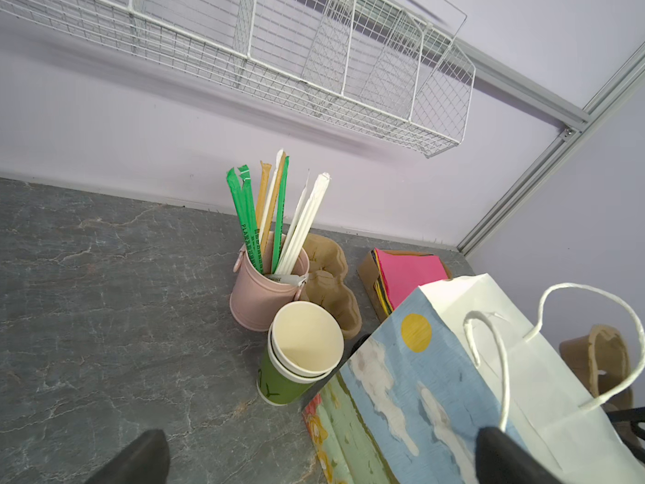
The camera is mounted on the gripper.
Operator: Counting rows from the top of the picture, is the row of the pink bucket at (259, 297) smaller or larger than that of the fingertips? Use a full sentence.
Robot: The row number is smaller for the pink bucket at (259, 297).
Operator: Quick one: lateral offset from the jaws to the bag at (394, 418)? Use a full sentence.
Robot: The left-right offset of the bag at (394, 418) with respect to the end effector is 7.6 cm to the right.
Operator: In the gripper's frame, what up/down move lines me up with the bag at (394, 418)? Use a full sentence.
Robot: In the gripper frame, the vertical correction needed to align with the bag at (394, 418) is 15.5 cm down.
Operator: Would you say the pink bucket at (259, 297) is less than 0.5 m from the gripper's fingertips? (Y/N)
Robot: Y
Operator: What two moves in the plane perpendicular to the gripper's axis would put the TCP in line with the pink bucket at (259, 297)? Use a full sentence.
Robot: In the end effector's frame, pointing the fingers straight at the pink bucket at (259, 297) calls for a shift of 7.4 cm to the left and 13.7 cm down.
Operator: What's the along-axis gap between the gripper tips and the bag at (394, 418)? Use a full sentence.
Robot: The forward distance from the fingertips along the gripper's axis to the bag at (394, 418) is 13.9 cm.
